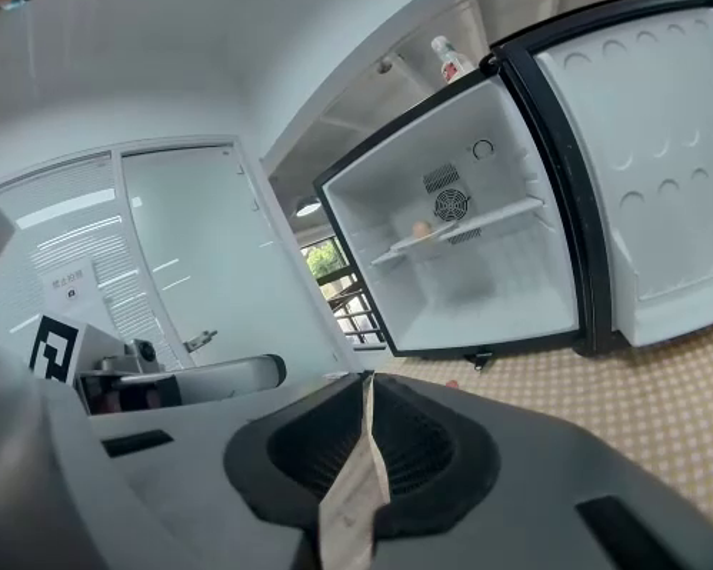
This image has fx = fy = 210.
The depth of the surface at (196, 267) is 1.2m.
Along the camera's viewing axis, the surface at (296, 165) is 3.1m out.
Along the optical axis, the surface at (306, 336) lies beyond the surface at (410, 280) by 1.1m.
